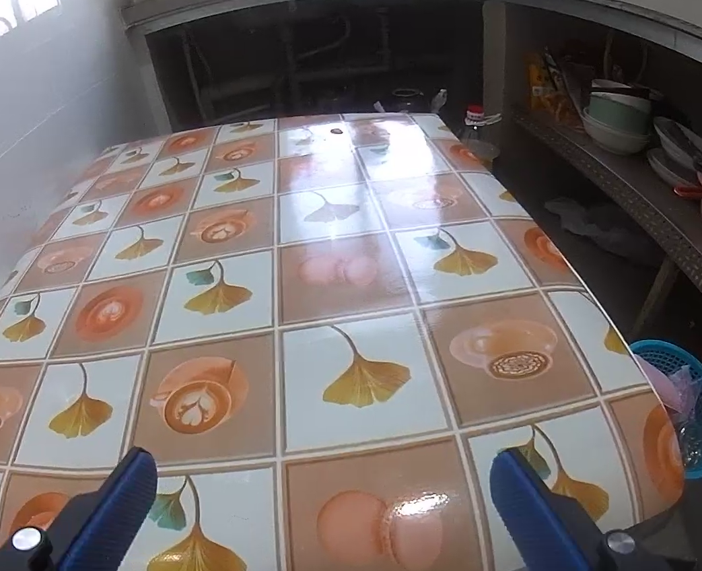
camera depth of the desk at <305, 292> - 0.30m
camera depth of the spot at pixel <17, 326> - 0.29m
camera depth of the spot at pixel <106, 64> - 0.78m
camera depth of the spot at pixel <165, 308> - 0.30m
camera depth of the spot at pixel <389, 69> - 1.37m
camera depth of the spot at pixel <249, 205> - 0.41m
